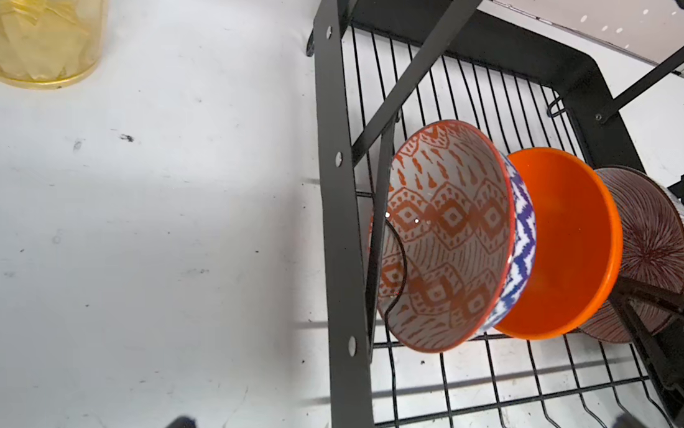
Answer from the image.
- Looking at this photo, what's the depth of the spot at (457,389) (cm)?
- ~26.6 centimetres
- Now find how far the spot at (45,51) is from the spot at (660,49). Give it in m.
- ~0.817 metres
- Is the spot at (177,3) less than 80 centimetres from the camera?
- Yep
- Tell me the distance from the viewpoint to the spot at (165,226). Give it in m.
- ~0.251 metres
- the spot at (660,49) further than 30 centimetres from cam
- Yep
